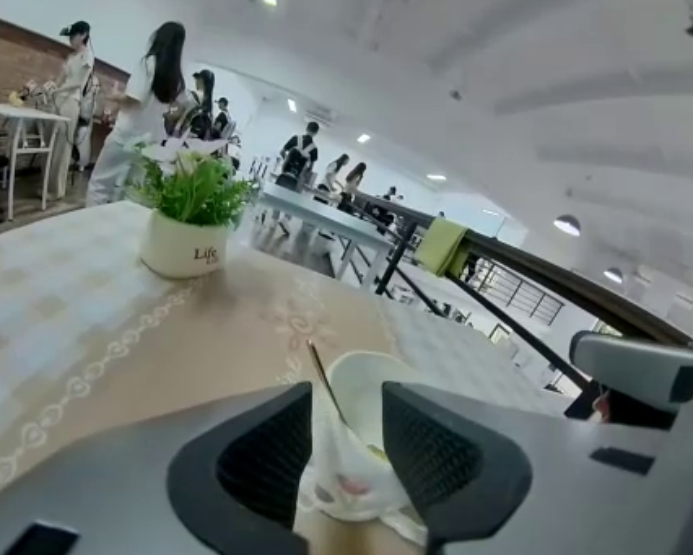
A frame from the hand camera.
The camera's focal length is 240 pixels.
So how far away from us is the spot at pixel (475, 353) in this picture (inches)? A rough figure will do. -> Depth: 19 in.
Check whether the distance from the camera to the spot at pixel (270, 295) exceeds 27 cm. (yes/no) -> Yes
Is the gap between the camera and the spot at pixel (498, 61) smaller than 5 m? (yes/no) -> Yes
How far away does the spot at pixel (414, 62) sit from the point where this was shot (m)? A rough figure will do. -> Maybe 3.03 m.
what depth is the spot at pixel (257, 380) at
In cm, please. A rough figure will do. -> The spot at pixel (257, 380) sits about 21 cm away.
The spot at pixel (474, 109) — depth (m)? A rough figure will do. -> Roughly 3.33 m.
